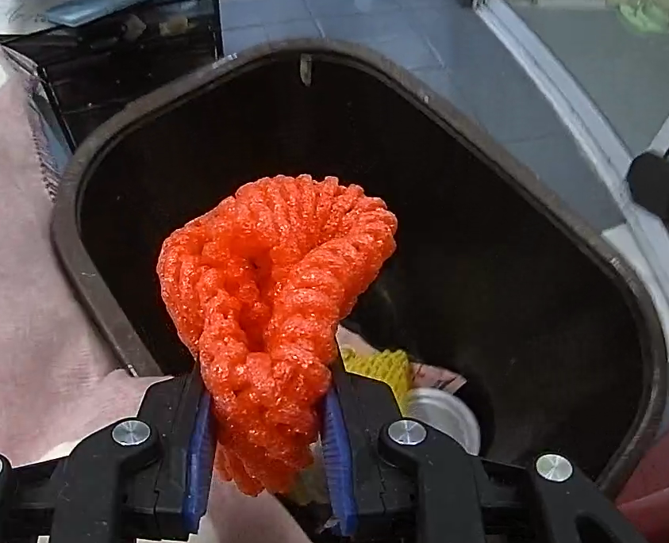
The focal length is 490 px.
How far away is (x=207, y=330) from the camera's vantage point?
10.4cm

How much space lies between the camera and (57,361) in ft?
0.513

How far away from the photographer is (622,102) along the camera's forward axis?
1163mm

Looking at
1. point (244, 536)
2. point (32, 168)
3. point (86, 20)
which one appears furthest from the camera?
point (86, 20)

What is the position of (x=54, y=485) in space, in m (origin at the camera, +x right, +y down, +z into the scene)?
(-0.046, 0.039, 0.069)

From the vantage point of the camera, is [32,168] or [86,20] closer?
[32,168]

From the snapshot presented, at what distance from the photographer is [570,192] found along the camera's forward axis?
1.085 m

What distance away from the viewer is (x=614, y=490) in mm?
169

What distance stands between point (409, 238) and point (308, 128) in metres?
0.104

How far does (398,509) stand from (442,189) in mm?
239

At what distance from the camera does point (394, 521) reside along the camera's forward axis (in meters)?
0.070

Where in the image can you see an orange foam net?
(278,297)

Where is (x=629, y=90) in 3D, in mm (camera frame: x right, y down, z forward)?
(909, -503, 1200)

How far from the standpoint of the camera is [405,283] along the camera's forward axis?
0.385m

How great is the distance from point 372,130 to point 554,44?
1.297m

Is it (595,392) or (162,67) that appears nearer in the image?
(595,392)

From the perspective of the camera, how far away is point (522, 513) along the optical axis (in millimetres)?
71

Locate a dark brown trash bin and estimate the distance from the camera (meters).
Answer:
(576, 234), 0.226 meters

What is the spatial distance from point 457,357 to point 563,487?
0.326 metres
